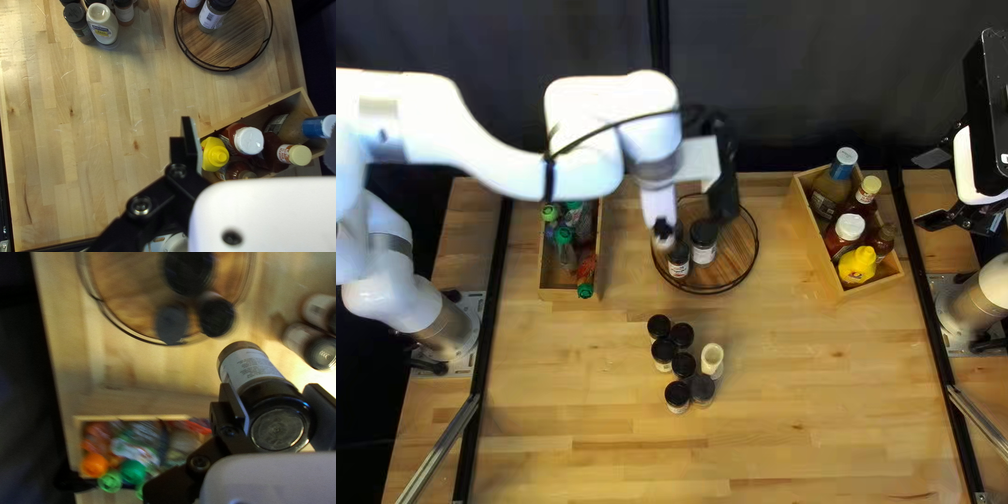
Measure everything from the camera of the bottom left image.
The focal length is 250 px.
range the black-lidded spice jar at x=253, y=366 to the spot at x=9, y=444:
23.9 inches
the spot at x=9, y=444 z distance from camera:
22.5 inches
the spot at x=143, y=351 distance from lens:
17.4 inches
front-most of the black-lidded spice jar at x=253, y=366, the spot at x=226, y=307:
the black-lidded spice jar at x=253, y=366
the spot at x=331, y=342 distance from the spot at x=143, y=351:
11.2 inches
